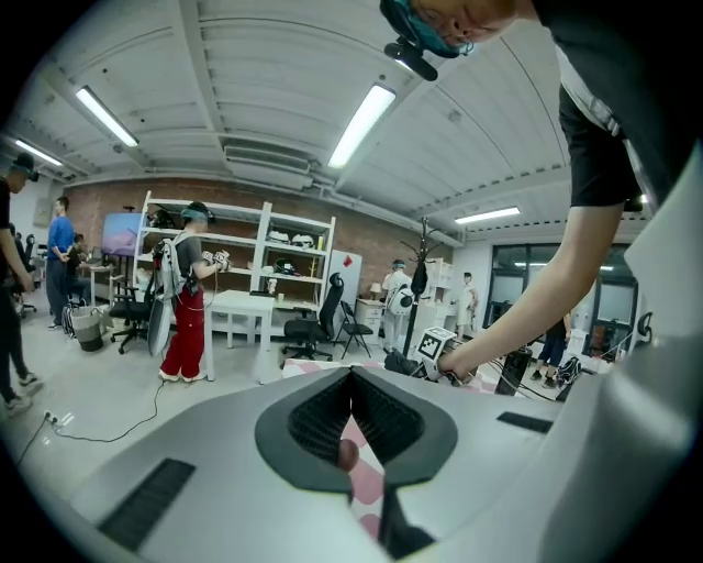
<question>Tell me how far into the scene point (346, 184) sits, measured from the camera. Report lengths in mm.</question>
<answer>2929mm</answer>
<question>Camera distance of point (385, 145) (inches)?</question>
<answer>71.0in</answer>
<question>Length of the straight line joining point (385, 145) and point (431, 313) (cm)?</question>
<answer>346.2cm</answer>
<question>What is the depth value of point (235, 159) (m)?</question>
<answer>1.858m</answer>
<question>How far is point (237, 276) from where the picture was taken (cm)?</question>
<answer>256.4cm</answer>
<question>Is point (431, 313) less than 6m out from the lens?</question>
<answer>Yes</answer>
